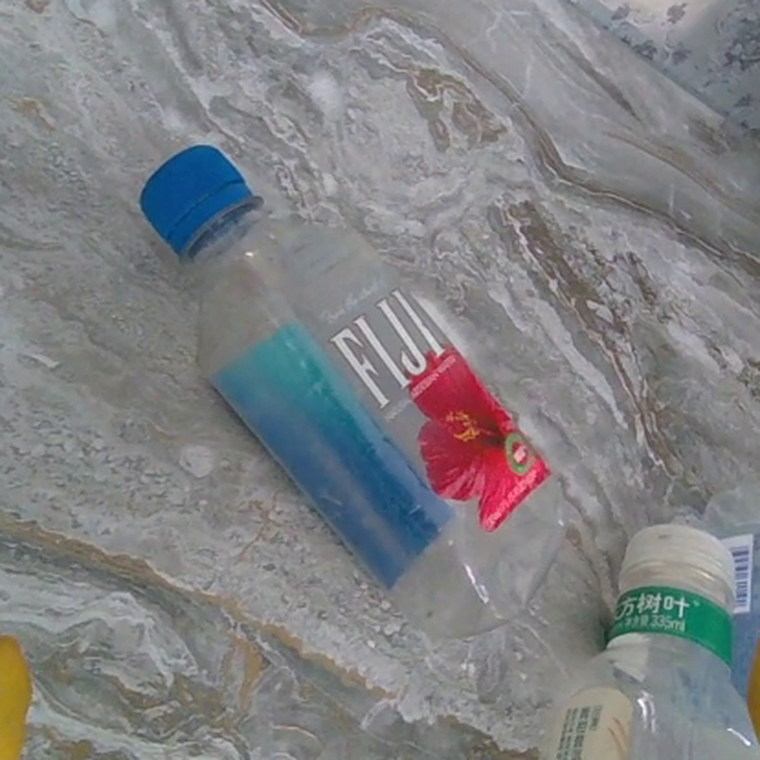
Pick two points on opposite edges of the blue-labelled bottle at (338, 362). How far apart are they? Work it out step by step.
Real size ≈ 16.1 cm
Endpoints: (169, 160), (532, 593)
Size in the image = √((532 − 169)² + (593 − 160)²) = 565 px
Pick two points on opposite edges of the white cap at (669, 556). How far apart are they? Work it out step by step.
Real size ≈ 3.7 cm
Endpoints: (627, 553), (733, 563)
Size in the image = √((733 − 627)² + (563 − 553)²) = 106 px
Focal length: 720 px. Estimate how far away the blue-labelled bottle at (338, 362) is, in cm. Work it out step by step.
Depth = focal length × real size ÷ size in the image = 720 × 16.1 ÷ 565 = 20.5 cm
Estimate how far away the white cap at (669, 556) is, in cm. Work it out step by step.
Depth = focal length × real size ÷ size in the image = 720 × 3.7 ÷ 106 = 25.1 cm
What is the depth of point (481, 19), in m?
0.375
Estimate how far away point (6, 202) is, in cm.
22.0
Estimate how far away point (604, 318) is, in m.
0.339
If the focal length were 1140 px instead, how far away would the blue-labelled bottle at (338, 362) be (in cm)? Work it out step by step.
Depth = focal length × real size ÷ size in the image = 1140 × 16.1 ÷ 565 = 32.5 cm
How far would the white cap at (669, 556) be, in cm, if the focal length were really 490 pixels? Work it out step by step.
Depth = focal length × real size ÷ size in the image = 490 × 3.7 ÷ 106 = 17.1 cm
